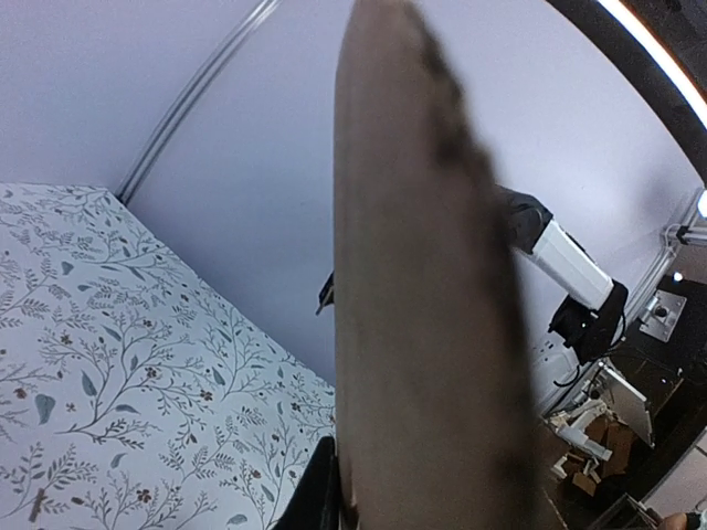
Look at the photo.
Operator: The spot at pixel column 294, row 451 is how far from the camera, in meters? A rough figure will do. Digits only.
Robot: 0.44
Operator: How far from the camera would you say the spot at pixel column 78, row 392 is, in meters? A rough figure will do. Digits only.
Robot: 0.28
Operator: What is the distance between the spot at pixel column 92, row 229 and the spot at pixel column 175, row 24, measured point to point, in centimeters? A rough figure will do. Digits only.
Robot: 38
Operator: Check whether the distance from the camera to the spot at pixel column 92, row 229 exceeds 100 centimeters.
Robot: No.
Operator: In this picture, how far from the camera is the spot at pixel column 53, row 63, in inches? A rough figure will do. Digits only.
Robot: 14
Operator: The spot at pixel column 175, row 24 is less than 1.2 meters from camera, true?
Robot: Yes.
